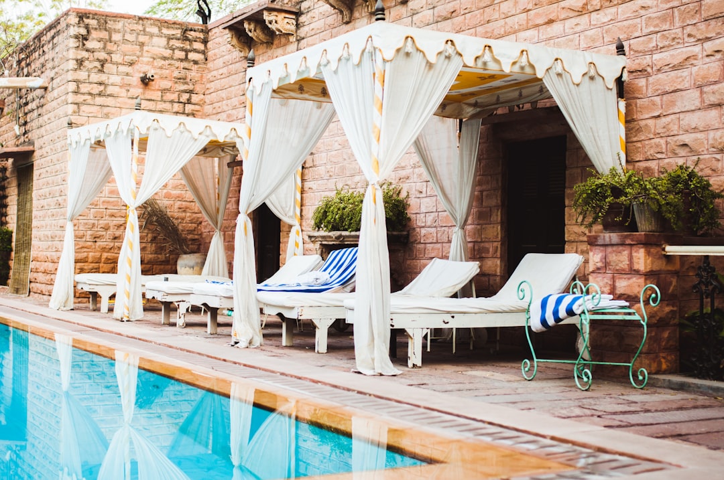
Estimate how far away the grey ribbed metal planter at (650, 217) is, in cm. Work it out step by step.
Edge pixels: (635, 219), (664, 219)
Actual size ≈ 23.7 cm
Size in the image = 664 − 635 = 29 px
Focal length ≈ 810 px
Distance from the camera = focal length × actual size ÷ size in the image = 810 × 23.7 ÷ 29 = 662.0 cm
